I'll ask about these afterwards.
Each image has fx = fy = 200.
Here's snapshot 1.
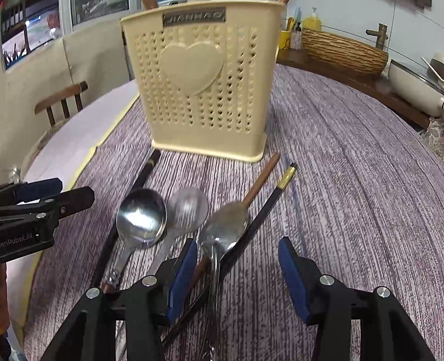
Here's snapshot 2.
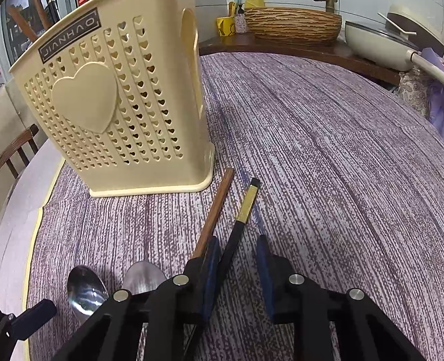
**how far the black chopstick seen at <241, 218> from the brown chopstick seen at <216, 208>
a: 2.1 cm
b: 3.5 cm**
a

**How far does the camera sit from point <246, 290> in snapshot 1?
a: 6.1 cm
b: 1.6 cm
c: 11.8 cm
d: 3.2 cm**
c

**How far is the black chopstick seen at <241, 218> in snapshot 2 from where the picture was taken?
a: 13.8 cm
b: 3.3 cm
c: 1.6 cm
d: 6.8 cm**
a

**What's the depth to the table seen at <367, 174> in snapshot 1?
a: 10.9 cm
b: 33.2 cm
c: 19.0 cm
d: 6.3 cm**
c

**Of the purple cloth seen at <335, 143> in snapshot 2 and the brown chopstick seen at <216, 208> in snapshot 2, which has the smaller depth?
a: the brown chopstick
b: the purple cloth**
a

